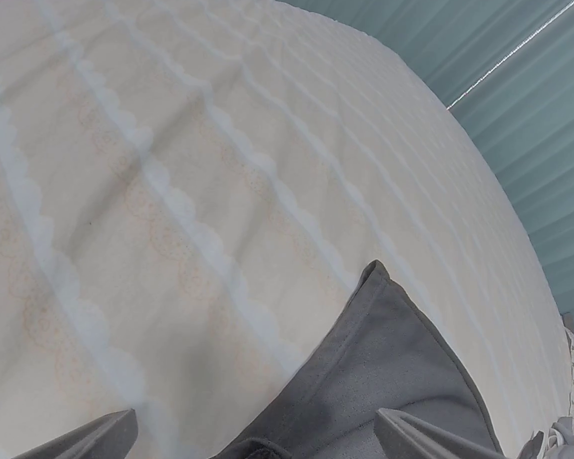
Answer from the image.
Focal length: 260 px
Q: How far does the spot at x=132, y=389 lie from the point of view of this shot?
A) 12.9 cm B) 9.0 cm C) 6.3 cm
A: B)
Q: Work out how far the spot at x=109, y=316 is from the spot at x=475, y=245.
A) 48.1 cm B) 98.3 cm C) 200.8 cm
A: A)
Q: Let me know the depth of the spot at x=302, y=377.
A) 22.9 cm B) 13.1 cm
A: B)
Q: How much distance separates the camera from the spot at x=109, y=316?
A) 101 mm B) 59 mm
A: A)
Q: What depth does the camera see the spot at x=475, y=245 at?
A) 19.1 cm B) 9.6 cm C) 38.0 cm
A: C)
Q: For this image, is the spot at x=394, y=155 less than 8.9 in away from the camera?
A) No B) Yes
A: A)
